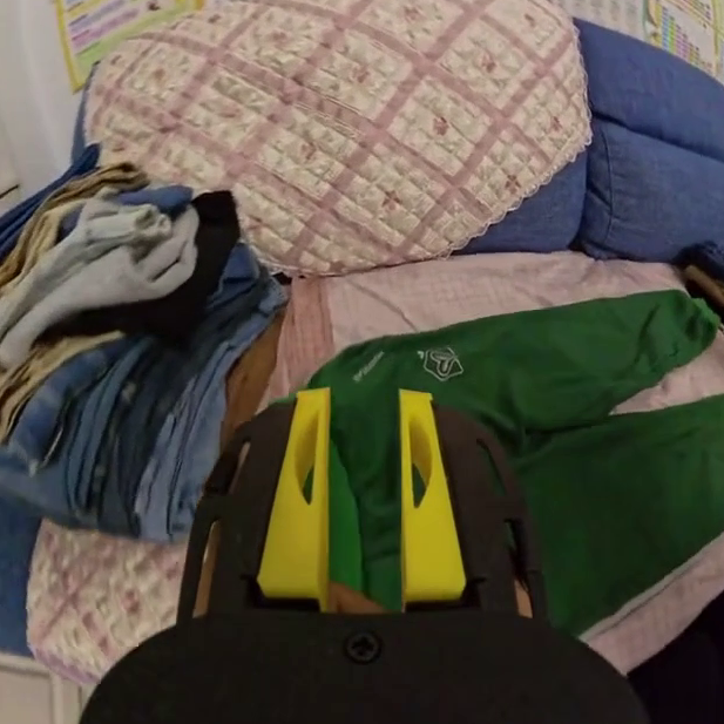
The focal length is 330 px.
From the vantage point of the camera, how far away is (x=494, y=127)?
59.7cm

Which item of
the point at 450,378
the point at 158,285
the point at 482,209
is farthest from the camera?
the point at 482,209

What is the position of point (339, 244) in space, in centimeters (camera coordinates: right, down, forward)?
(-5.0, -26.5, 72.4)

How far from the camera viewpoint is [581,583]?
0.307 metres

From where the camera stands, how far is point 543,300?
0.683 m

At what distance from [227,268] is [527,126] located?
713 mm

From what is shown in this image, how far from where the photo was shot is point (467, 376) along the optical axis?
546 millimetres

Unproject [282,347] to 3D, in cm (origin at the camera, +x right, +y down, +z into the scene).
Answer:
(-15.6, -3.0, 63.9)

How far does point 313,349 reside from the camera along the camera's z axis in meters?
0.634

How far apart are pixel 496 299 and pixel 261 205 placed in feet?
1.798

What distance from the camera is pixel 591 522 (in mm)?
357

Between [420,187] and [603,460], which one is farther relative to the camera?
[420,187]

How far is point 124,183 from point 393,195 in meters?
0.516

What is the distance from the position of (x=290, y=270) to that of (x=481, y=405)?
1.687 ft

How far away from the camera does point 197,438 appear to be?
1.502ft

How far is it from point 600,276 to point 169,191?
1.035 metres

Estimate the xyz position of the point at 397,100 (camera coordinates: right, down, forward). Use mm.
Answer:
(70, -546, 570)

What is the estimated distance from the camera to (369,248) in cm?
74.0

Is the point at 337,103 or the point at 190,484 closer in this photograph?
the point at 190,484

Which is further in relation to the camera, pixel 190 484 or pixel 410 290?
pixel 410 290

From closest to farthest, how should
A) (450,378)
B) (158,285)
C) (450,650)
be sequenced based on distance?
1. (450,650)
2. (158,285)
3. (450,378)

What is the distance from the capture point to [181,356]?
437 mm

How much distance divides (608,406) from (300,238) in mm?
687
